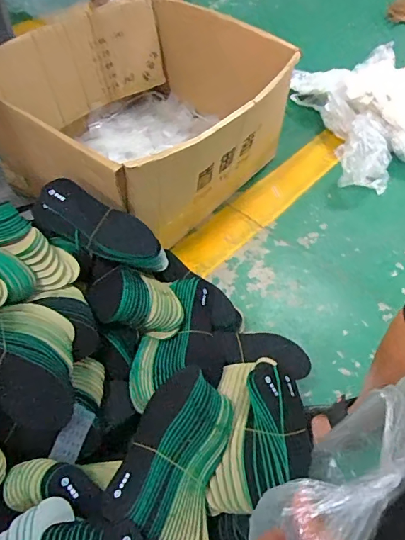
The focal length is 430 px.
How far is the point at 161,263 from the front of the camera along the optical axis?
932 millimetres

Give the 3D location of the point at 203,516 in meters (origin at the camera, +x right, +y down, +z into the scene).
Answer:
(0.002, 0.381, 0.666)

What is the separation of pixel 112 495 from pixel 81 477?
0.187ft

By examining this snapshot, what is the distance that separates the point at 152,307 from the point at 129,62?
916 mm

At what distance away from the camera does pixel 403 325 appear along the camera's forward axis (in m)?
0.665

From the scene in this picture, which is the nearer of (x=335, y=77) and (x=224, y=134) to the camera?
(x=224, y=134)

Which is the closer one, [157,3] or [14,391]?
[14,391]

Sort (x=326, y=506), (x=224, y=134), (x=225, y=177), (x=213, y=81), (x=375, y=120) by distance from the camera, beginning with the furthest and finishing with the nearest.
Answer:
(x=213, y=81), (x=375, y=120), (x=225, y=177), (x=224, y=134), (x=326, y=506)

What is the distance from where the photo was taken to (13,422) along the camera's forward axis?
26.04 inches

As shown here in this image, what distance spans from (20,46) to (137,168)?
2.037 feet

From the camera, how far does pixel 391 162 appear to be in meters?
1.368

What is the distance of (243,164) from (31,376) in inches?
31.03

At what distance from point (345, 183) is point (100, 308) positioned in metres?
0.842

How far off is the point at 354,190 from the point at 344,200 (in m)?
0.059

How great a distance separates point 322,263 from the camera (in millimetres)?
1157

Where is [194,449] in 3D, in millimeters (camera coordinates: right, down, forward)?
(-13, 280, 673)

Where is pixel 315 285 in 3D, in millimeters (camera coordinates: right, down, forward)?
(289, 41, 1104)

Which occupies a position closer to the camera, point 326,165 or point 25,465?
point 25,465

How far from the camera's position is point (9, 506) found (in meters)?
0.615

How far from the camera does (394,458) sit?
27.6 cm

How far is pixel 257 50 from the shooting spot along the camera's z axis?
5.105ft

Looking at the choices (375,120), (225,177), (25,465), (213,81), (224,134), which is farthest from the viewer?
(213,81)

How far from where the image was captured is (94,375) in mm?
775
